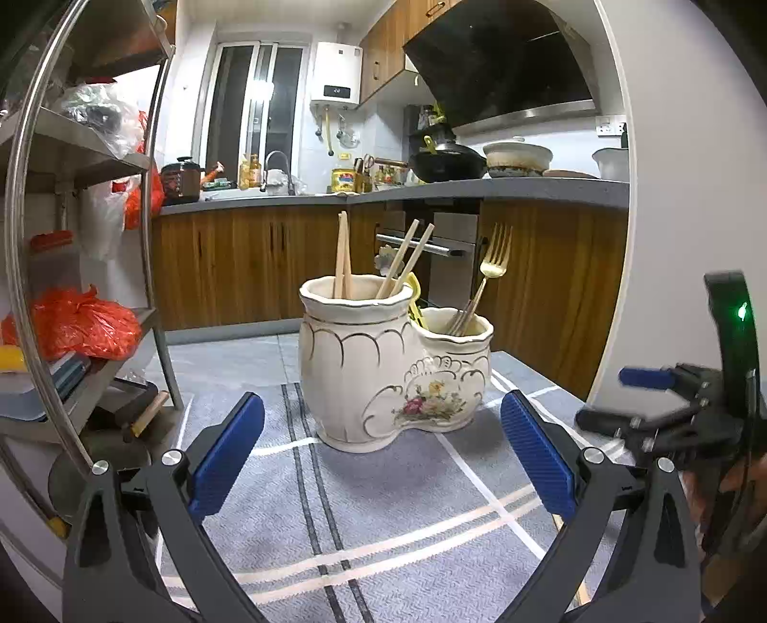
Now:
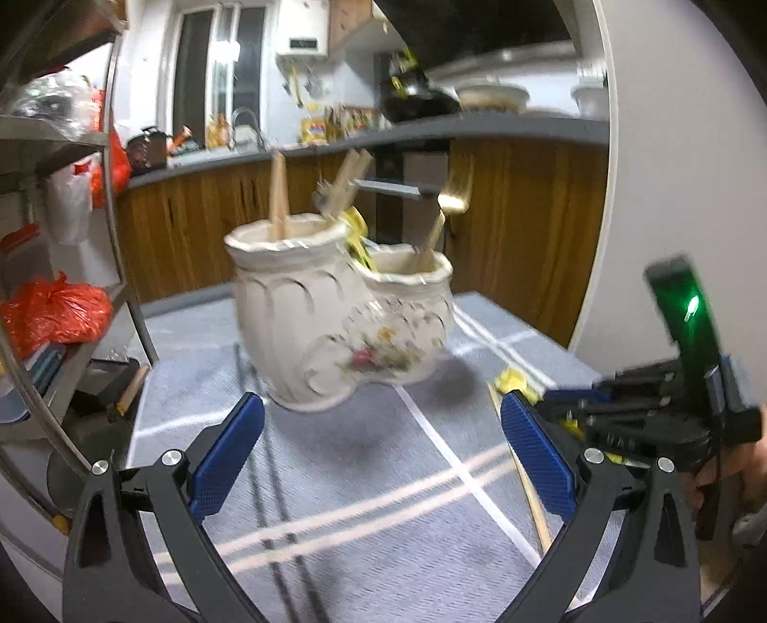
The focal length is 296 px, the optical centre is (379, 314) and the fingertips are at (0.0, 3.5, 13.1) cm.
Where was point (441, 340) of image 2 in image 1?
[481, 393]
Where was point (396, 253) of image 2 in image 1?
[441, 312]
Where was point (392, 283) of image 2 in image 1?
[443, 341]
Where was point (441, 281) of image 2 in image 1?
[483, 340]
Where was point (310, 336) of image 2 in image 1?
[375, 385]
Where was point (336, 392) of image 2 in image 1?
[386, 436]
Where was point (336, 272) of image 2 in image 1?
[400, 330]
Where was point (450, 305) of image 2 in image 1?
[489, 362]
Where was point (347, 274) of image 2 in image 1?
[407, 331]
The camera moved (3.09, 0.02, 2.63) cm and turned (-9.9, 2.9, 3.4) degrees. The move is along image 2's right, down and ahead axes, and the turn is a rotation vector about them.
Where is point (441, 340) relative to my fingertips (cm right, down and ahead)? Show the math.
Same point in image 1: (481, 393)
Lens distortion: too large to triangulate
Depth ≈ 23.0 cm
Right of the camera = (x - centre x) × depth / focal length = (441 - 379) × 23.0 / 296 = 4.8 cm
Down from the camera = (y - centre y) × depth / focal length = (340 - 314) × 23.0 / 296 = 2.0 cm
From the fingertips = (right, down, depth) - fingertips = (4.8, 2.0, 23.0) - (0.0, 3.5, 13.1) = (4.8, -1.5, 9.9) cm
If I closed now, would that point be between the fingertips? no
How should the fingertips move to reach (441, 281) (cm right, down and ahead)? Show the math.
Same point in image 1: (483, 340)
Lens distortion: too large to triangulate
Depth ≈ 21.1 cm
Right of the camera = (x - centre x) × depth / focal length = (441 - 379) × 21.1 / 296 = 4.4 cm
Down from the camera = (y - centre y) × depth / focal length = (281 - 314) × 21.1 / 296 = -2.4 cm
From the fingertips = (right, down, depth) - fingertips = (4.4, -2.4, 21.1) - (0.0, 3.5, 13.1) = (4.4, -5.9, 8.0) cm
If I closed now, would that point be between the fingertips? no
